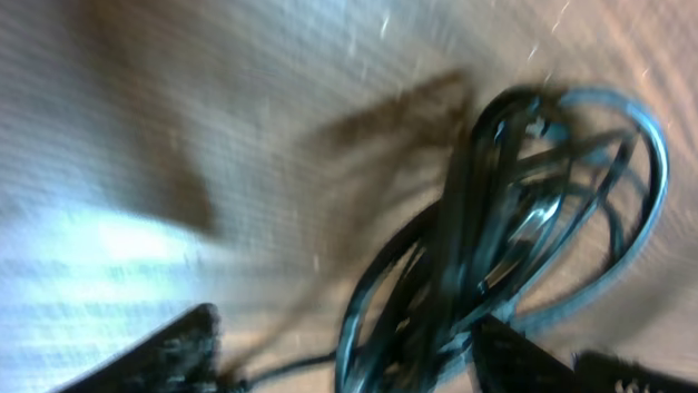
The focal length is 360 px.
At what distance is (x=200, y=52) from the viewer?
0.273ft

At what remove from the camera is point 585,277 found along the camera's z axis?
0.209 meters

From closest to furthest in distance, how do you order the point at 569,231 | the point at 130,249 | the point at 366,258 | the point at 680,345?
the point at 130,249, the point at 366,258, the point at 569,231, the point at 680,345

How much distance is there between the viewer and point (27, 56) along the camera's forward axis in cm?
7.3

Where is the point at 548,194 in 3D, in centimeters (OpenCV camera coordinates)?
(7.4, -0.1, 13.3)

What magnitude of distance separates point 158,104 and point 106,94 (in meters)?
0.011

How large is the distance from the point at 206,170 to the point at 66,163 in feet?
0.103

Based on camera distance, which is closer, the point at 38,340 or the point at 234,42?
the point at 234,42

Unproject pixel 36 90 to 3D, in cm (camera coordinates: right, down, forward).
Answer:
(-6.6, -2.2, 7.6)

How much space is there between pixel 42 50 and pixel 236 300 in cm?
8.7

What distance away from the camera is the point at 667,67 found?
5.55 inches

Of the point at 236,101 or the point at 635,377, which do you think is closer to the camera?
the point at 236,101

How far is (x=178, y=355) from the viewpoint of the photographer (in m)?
0.075

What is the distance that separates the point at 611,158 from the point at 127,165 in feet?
0.608

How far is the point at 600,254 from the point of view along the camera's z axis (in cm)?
20.1

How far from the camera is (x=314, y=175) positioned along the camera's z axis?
0.362ft

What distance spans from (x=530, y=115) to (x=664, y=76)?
0.221 ft

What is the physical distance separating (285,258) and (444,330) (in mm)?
56

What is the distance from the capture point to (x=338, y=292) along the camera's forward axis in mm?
141

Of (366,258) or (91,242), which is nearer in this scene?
(91,242)

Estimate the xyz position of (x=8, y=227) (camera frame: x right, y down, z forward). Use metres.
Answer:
(-0.084, 0.008, 0.088)

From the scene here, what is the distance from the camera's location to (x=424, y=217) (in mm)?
136

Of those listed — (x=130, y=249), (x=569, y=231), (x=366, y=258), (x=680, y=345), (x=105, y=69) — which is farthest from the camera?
(x=680, y=345)
